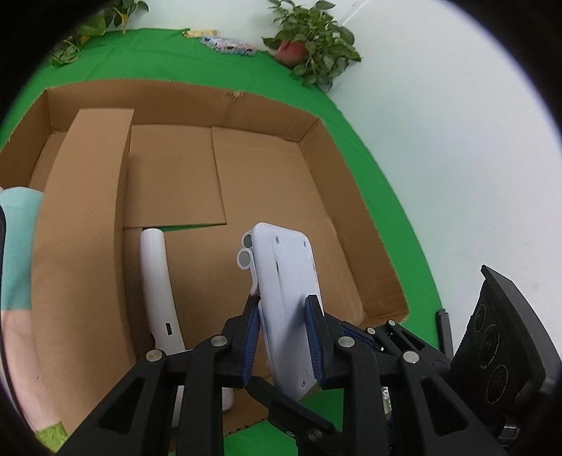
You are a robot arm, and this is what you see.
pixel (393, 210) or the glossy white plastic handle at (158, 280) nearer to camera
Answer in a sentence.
Of pixel (393, 210) and the glossy white plastic handle at (158, 280), the lower depth value goes to the glossy white plastic handle at (158, 280).
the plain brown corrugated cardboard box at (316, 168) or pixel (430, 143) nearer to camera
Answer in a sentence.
Of the plain brown corrugated cardboard box at (316, 168) and pixel (430, 143), the lower depth value goes to the plain brown corrugated cardboard box at (316, 168).
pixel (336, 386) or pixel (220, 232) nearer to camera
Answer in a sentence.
Of pixel (336, 386) and pixel (220, 232), the lower depth value goes to pixel (336, 386).
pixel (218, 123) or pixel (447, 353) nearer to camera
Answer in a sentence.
Of pixel (218, 123) and pixel (447, 353), the lower depth value goes to pixel (218, 123).
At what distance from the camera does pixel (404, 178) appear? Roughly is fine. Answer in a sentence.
From the viewpoint of this photo, pixel (404, 178) is 58 centimeters away.
